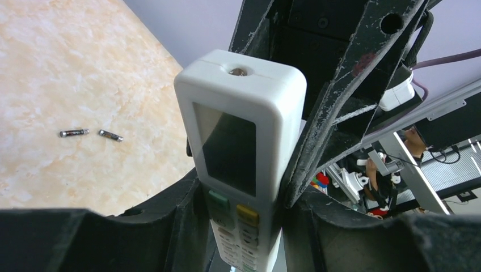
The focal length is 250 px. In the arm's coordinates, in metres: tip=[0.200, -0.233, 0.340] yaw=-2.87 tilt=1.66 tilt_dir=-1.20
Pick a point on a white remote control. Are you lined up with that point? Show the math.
White remote control: pixel (241, 107)
Spot straight below the gripper: (244, 167)
Gap right in the picture ≈ -0.055 m
Gap up in the picture ≈ -0.043 m, ignoring height (the point only appears above the landing spot because of the viewpoint)
Picture right, in the arm's axes = (cos(yaw), sin(yaw)) = (cos(-2.87), sin(-2.87)) = (-0.963, -0.268)
Picture up, in the arm's axes = (-sin(yaw), cos(yaw)) = (0.268, -0.963)
Move = gap right × picture right + gap up × picture up = -0.055 × (-0.963, -0.268) + (-0.043) × (0.268, -0.963) = (0.041, 0.056) m
Goal = tip + move = (0.200, -0.233) + (0.041, 0.056) = (0.241, -0.177) m
Length of the move = √(0.041² + 0.056²) = 0.069 m
Lined up (within 0.02 m)? 0.069 ≥ 0.02, so no
